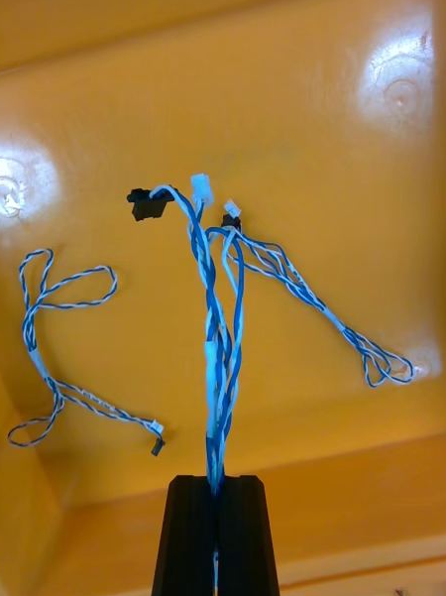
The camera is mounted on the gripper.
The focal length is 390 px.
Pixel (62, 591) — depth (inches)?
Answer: 8.7 inches
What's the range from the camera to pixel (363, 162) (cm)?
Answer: 20.1 centimetres
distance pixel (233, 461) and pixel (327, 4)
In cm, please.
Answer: 26.2 centimetres
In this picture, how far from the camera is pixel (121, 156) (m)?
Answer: 0.195 metres
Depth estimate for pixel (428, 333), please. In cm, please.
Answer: 23.5 centimetres
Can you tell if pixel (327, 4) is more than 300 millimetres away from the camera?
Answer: No
